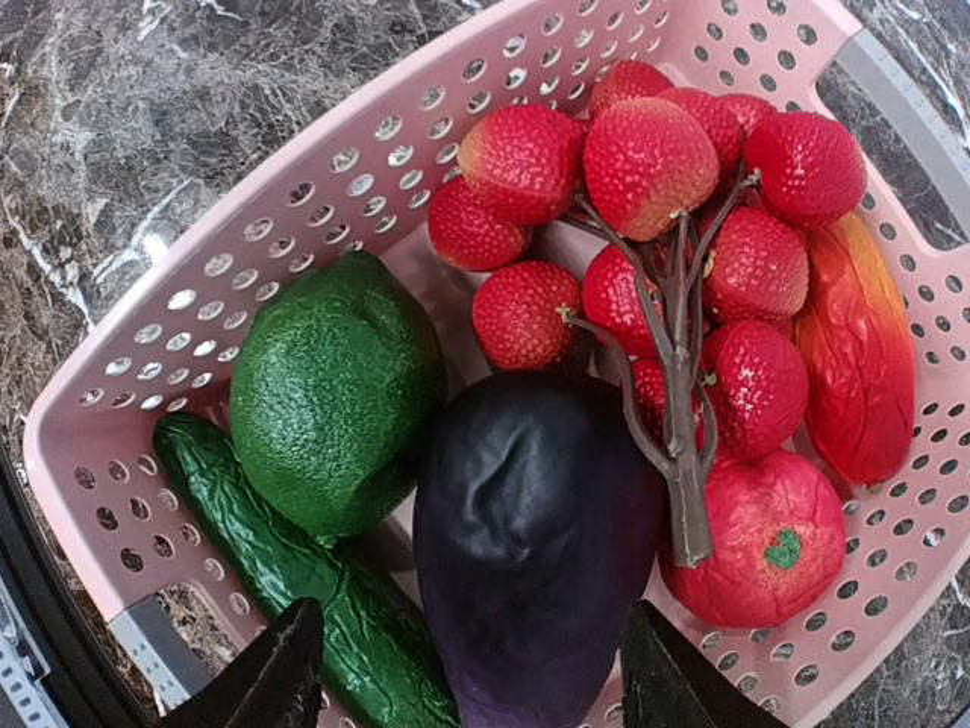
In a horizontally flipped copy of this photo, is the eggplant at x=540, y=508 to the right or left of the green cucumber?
left
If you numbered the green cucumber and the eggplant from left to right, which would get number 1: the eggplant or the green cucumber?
the green cucumber
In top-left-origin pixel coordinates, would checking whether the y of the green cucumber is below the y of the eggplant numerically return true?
no
